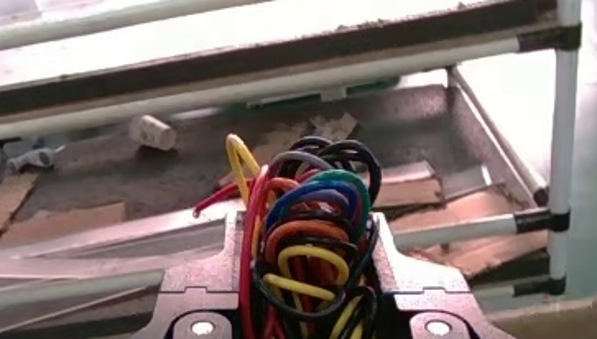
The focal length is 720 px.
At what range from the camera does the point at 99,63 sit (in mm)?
943

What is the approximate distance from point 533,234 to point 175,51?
0.60m

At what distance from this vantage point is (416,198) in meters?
1.27

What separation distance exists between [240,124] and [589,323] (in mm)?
1486

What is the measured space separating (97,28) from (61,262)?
510 mm

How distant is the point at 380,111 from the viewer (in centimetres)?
161.7

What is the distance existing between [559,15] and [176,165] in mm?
879

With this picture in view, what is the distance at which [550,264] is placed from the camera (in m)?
1.07

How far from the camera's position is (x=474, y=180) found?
4.280 feet

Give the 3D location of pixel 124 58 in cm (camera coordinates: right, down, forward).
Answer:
(-23.1, -14.5, 94.7)

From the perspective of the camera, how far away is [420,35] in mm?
919

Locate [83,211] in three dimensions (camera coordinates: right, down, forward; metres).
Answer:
(-0.435, 0.085, 1.419)

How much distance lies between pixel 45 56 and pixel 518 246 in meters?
0.74

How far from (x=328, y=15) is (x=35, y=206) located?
83.5 centimetres

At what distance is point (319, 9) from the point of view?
1.00m

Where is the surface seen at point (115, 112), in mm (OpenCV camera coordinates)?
(-238, -73, 930)

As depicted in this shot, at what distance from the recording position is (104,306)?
3.815 ft

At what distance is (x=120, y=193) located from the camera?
57.86 inches
